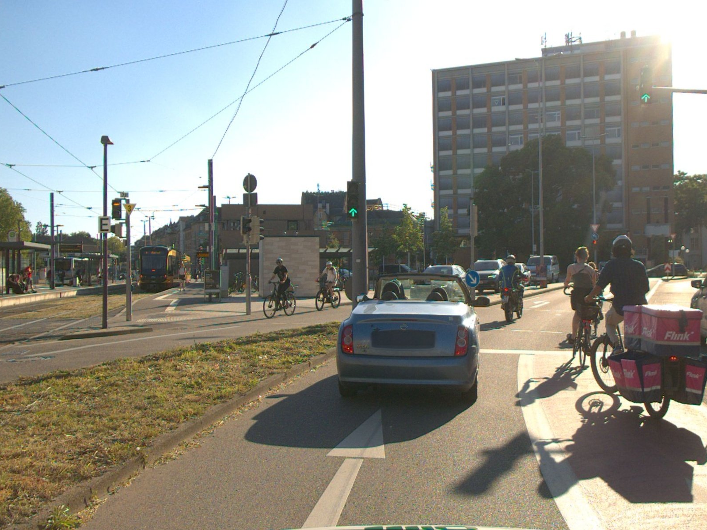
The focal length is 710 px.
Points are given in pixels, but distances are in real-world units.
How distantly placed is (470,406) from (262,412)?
2.22 meters

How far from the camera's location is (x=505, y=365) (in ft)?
36.0

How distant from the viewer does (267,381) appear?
28.9 ft

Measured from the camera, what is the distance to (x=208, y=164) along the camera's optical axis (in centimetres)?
3923

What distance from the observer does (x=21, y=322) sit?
23571mm

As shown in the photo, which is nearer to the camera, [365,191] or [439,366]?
[439,366]

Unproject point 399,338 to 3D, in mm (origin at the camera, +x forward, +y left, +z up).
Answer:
(7728, -495, -757)

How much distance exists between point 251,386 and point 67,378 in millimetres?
2393

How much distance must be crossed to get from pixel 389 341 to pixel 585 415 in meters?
2.19

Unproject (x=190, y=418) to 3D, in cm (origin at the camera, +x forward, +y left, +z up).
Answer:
(658, 148, -134)

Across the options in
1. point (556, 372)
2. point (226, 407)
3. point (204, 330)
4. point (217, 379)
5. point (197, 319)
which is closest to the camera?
point (226, 407)

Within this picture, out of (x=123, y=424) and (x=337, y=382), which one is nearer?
(x=123, y=424)

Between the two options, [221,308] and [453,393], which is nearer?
[453,393]

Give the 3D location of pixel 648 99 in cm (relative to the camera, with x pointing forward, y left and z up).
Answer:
(1629, -687, 366)

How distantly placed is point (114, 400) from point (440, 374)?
337cm

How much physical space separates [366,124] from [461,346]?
31.5 feet

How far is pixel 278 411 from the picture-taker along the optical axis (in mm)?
7517

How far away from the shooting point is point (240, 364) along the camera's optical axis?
32.6 feet

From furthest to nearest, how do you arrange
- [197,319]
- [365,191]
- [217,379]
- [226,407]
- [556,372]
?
[197,319]
[365,191]
[556,372]
[217,379]
[226,407]

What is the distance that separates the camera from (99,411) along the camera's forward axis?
270 inches

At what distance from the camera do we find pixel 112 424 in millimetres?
6321

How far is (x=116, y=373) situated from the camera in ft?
30.2

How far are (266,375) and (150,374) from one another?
1428 millimetres
